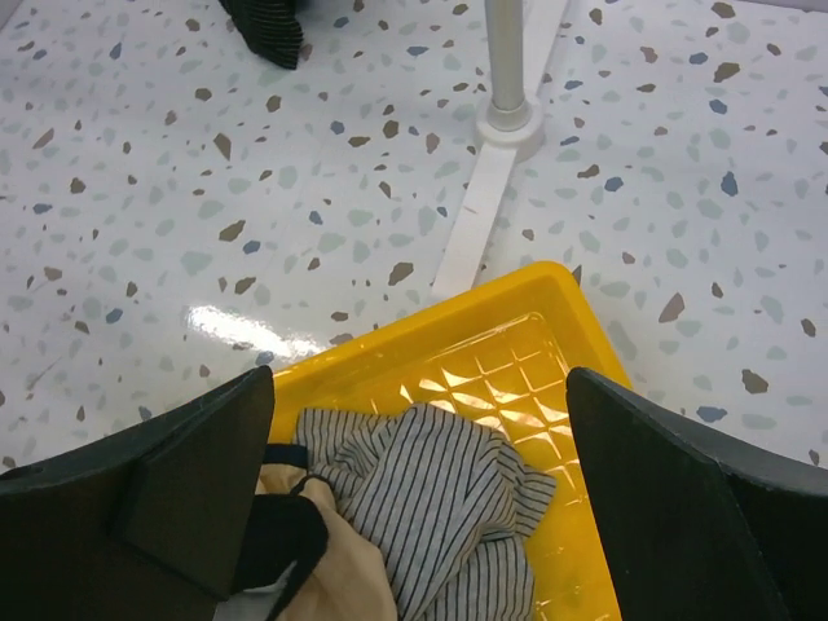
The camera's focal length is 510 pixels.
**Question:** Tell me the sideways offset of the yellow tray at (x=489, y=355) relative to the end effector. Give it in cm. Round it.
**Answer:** 5 cm right

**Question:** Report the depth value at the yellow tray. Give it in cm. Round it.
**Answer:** 38 cm

